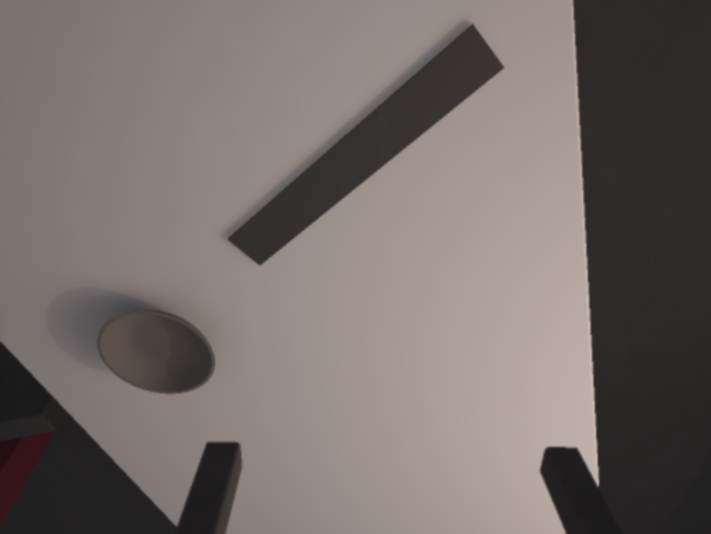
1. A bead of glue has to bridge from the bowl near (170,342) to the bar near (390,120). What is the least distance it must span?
79 mm
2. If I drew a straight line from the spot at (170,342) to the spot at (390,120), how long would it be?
282 mm
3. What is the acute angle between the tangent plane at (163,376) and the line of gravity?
47 degrees
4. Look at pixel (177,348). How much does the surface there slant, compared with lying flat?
0 degrees
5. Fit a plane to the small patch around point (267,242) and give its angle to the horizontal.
0 degrees
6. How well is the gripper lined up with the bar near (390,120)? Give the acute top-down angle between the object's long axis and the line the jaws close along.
44 degrees
